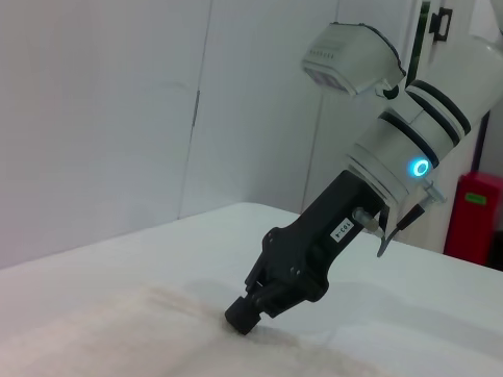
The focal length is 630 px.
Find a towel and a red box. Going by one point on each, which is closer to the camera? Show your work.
Towel: pixel (130, 338), depth ≈ 45.4 cm
Red box: pixel (476, 212), depth ≈ 294.4 cm
Comparison: 45.4 < 294.4
Closer: towel
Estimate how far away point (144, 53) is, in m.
0.647
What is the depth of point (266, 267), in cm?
45.4
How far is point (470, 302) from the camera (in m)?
0.655
